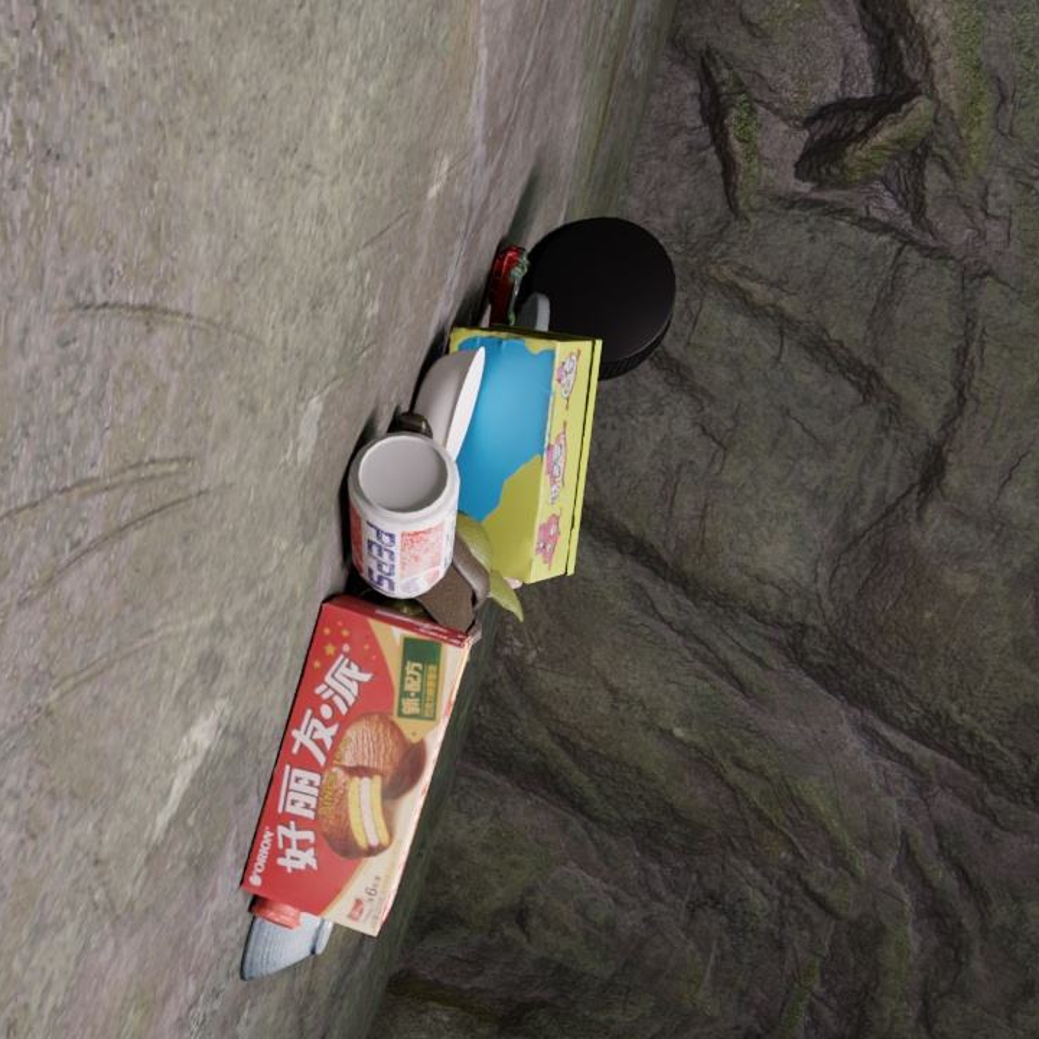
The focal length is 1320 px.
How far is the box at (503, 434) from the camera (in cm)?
120.1
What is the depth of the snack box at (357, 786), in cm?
101.5
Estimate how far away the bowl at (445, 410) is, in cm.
112.2
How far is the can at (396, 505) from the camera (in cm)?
97.6
